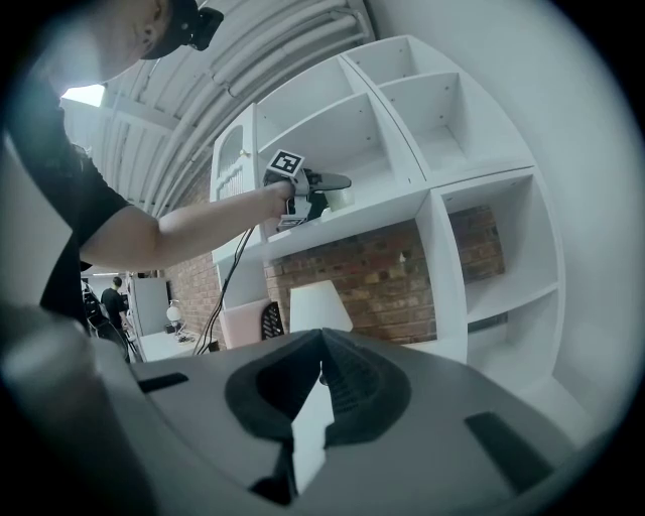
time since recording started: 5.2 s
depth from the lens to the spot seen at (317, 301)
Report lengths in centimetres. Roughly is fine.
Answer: Approximately 44 cm.
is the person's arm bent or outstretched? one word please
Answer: outstretched
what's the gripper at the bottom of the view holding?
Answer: nothing that i can see
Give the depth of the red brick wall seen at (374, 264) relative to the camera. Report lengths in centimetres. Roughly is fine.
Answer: Approximately 57 cm.
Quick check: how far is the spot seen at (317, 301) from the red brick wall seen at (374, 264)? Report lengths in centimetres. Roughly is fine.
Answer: Approximately 27 cm.
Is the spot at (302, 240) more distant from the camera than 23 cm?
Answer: Yes.
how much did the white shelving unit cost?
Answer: can't tell what the shelving unit cost from a photo.
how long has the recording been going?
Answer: 5.2 seconds
